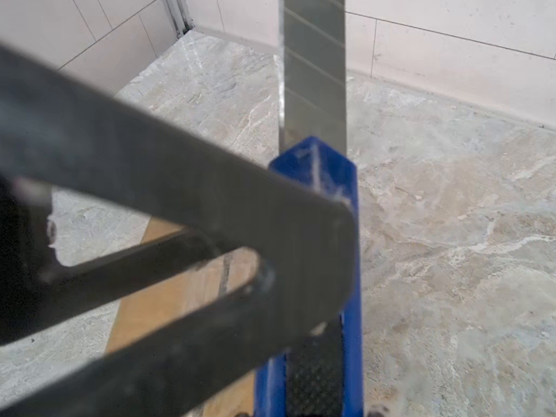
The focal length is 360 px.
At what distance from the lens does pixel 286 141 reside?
0.311ft

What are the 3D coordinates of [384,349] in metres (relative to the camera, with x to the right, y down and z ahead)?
(0.103, 0.128, 0.340)

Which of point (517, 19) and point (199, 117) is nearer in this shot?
point (517, 19)

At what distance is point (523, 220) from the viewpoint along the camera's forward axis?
39.6 centimetres

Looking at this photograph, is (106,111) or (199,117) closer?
(106,111)

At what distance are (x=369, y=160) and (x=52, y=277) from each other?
1.399ft

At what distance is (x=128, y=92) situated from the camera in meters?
0.632

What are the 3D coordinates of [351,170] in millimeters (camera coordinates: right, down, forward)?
(19, -9, 94)

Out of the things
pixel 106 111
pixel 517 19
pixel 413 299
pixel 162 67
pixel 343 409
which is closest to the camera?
pixel 106 111

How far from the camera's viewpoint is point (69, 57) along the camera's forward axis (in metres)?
0.628

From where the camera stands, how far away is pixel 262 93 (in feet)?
1.922

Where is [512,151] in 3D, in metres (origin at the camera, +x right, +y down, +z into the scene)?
(0.304, -0.067, 0.454)

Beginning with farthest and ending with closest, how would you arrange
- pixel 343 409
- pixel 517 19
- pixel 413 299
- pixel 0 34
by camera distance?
1. pixel 0 34
2. pixel 517 19
3. pixel 413 299
4. pixel 343 409

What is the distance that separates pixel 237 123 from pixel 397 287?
324 millimetres

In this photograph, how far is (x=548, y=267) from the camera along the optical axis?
1.187 ft

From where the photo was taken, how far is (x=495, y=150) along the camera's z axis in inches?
18.08

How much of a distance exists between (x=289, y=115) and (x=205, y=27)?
2.412ft

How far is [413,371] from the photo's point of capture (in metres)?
0.324

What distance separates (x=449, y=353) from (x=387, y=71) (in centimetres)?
41.7

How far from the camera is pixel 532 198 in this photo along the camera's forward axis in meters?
0.411

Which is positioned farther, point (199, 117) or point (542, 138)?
point (199, 117)

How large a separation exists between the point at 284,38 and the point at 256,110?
47.8 centimetres

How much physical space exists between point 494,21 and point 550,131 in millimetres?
154
